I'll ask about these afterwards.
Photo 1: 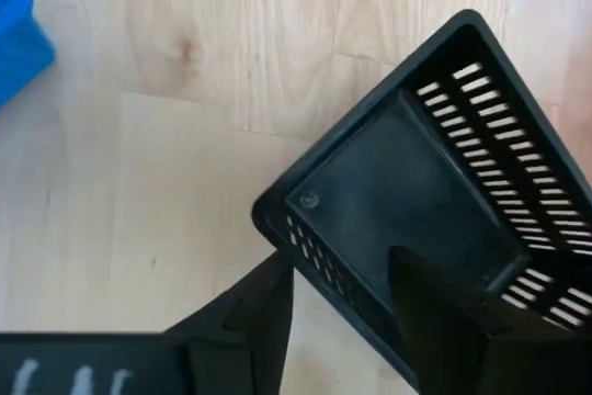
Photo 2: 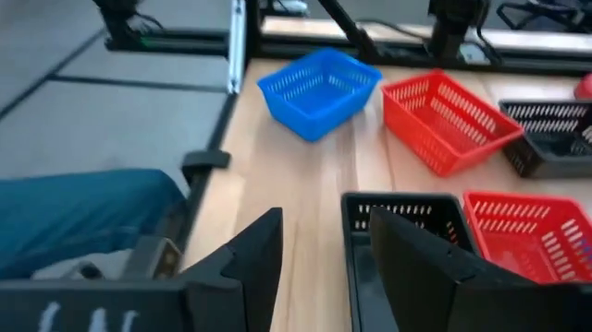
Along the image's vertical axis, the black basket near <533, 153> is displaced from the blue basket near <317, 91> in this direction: down.
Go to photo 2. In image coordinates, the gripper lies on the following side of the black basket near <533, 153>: left.
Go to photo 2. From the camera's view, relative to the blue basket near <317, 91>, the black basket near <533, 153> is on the right.
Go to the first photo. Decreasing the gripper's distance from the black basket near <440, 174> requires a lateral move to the right.
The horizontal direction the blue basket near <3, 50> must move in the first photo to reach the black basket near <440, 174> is right.
